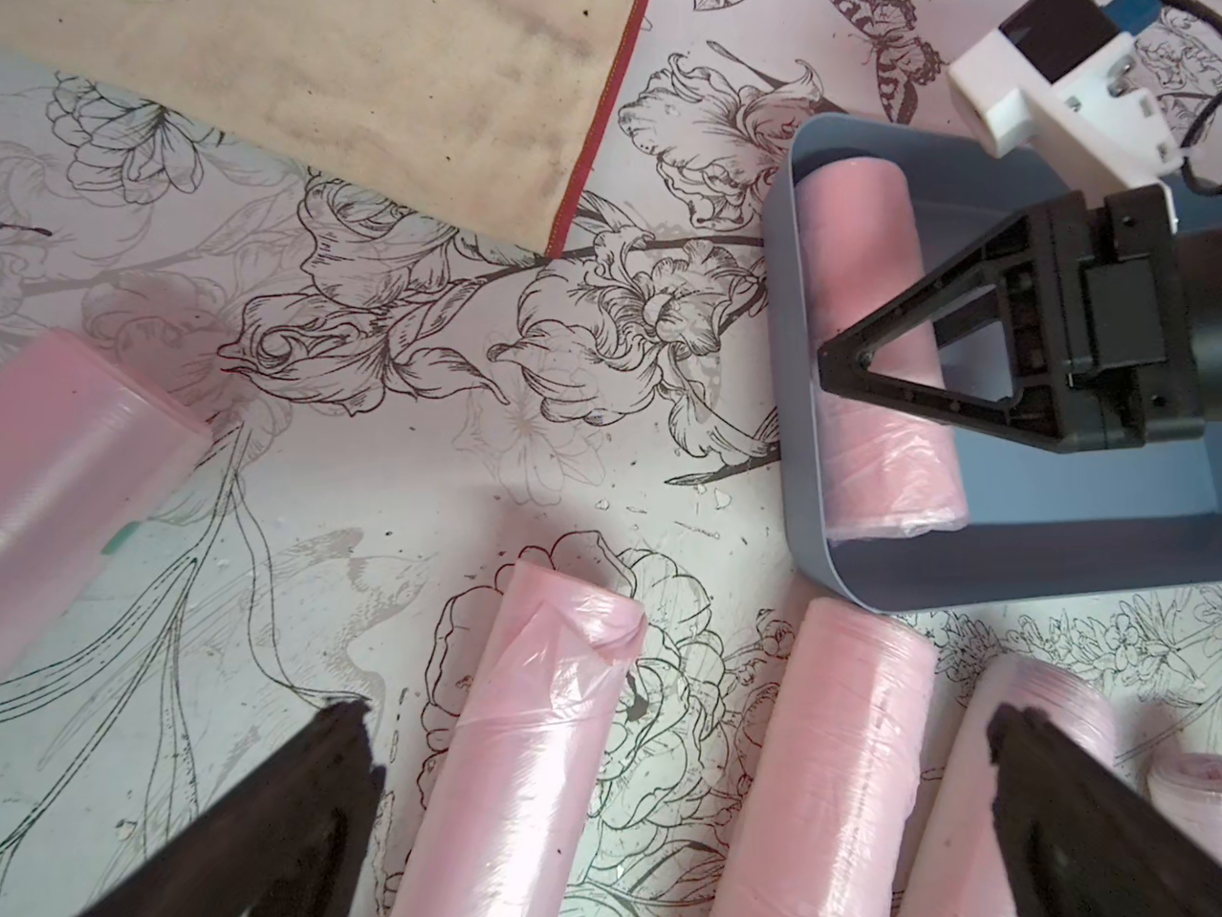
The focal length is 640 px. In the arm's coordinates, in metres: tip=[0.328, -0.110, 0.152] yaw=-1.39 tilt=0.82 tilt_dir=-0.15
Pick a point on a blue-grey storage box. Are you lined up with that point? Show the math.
Blue-grey storage box: at (1092, 553)
Where the gripper would land if lowered vertically: (581, 671)
Error right in the picture ~ 0.234 m
Error up in the picture ~ 0.033 m
Picture right, in the arm's axes = (cos(yaw), sin(yaw)) = (cos(-1.39), sin(-1.39)) = (0.180, -0.984)
Picture up, in the arm's axes = (-sin(yaw), cos(yaw)) = (0.984, 0.180)
Move = error right * picture right + error up * picture up = 0.234 * (0.180, -0.984) + 0.033 * (0.984, 0.180) = (0.075, -0.224) m
Goal = tip + move = (0.328, -0.110) + (0.075, -0.224) = (0.403, -0.334) m
Length of the move = sqrt(0.075**2 + (-0.224)**2) = 0.236 m
Lined up (within 0.02 m)? 0.236 >= 0.02, so no
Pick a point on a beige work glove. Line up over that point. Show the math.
Beige work glove: at (278, 17)
Where the gripper would land if lowered vertically: (581, 671)
Error right in the picture ~ -0.111 m
Error up in the picture ~ 0.199 m
Picture right, in the arm's axes = (cos(yaw), sin(yaw)) = (cos(-1.39), sin(-1.39)) = (0.180, -0.984)
Picture up, in the arm's axes = (-sin(yaw), cos(yaw)) = (0.984, 0.180)
Move = error right * picture right + error up * picture up = -0.111 * (0.180, -0.984) + 0.199 * (0.984, 0.180) = (0.176, 0.145) m
Goal = tip + move = (0.328, -0.110) + (0.176, 0.145) = (0.504, 0.035) m
Length of the move = sqrt(0.176**2 + 0.145**2) = 0.228 m
Lined up to begin with (within 0.02 m)? 0.228 >= 0.02, so no
